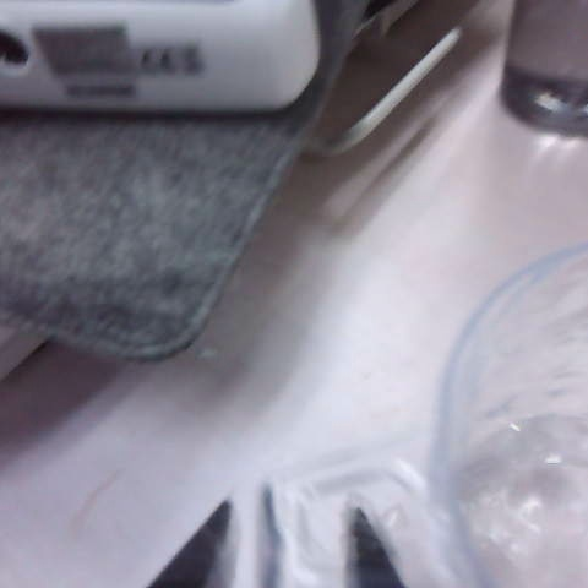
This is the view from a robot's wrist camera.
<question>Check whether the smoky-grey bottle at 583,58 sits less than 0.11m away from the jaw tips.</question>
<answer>no</answer>
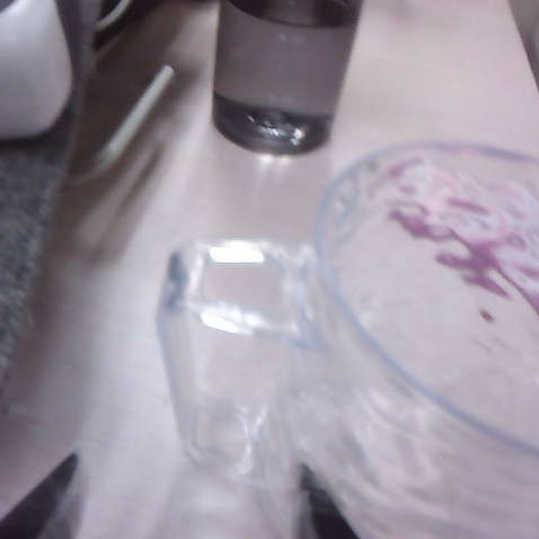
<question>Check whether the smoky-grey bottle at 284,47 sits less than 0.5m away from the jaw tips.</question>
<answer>yes</answer>
